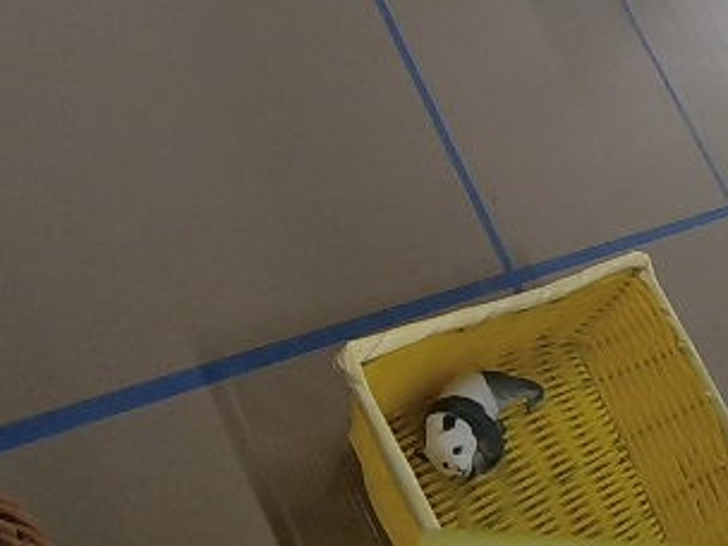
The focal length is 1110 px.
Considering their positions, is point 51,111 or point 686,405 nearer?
point 51,111

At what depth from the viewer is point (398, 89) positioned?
75.5 cm

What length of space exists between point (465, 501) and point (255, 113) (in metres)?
0.248

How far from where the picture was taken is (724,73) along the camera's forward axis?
1200mm

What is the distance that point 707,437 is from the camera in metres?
0.714

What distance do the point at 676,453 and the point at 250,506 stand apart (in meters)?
0.319

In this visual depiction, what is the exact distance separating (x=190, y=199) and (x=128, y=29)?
103 mm

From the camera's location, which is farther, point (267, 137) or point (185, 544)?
point (267, 137)

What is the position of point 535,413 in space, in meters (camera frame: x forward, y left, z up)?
(0.688, -0.106, -0.086)

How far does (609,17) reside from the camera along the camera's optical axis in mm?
1049

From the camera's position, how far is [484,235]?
0.749m

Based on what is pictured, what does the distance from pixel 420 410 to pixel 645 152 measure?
1.496ft

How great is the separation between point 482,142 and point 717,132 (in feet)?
1.364

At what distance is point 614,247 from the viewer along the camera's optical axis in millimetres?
861

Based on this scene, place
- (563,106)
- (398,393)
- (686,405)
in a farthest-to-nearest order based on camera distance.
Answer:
(563,106)
(686,405)
(398,393)

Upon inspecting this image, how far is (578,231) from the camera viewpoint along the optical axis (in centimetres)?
83.5

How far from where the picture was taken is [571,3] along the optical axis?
1003 mm

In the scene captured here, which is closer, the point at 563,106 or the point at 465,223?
the point at 465,223

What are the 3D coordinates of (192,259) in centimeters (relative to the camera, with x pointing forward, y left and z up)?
(57.1, 8.4, 0.7)

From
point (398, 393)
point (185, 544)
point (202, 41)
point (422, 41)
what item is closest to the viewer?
point (185, 544)

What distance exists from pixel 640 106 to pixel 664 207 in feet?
0.372

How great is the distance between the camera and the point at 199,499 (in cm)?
51.5

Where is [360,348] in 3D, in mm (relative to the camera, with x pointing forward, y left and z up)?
(526, 1, -35)
